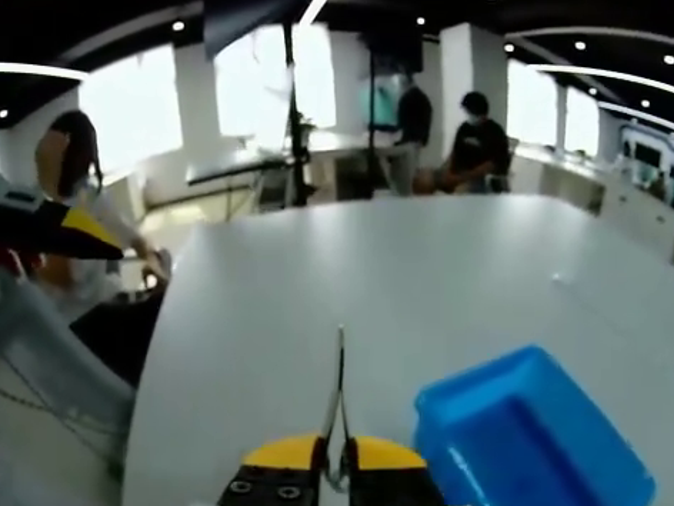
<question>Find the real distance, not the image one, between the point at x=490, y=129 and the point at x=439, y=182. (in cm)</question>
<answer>58.6 cm</answer>
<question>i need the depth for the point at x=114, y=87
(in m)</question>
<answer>3.023 m</answer>
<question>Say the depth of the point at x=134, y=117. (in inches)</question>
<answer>131.1 in</answer>
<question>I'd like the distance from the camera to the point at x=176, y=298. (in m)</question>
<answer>0.385 m</answer>
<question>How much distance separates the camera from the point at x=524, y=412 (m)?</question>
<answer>0.197 m</answer>
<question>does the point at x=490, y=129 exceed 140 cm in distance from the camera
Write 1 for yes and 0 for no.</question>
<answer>1</answer>
